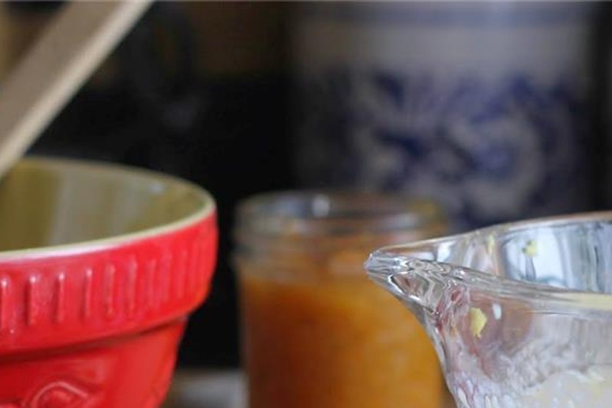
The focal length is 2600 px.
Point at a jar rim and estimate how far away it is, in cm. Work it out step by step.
Position in the image: (333, 213)
Edge pixels: (235, 215), (445, 213)
Span in pixels = sqrt((445 - 235)^2 + (215 - 213)^2) = 210 px
Real span ≈ 8.1 cm
Depth = focal length * real span / span in pixels = 2600 * 8.1 / 210 = 100.3 cm
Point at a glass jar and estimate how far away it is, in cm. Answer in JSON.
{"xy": [334, 356], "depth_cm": 96.8}
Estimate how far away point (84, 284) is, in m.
0.78
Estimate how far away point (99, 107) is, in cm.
117.8
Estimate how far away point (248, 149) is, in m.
1.20
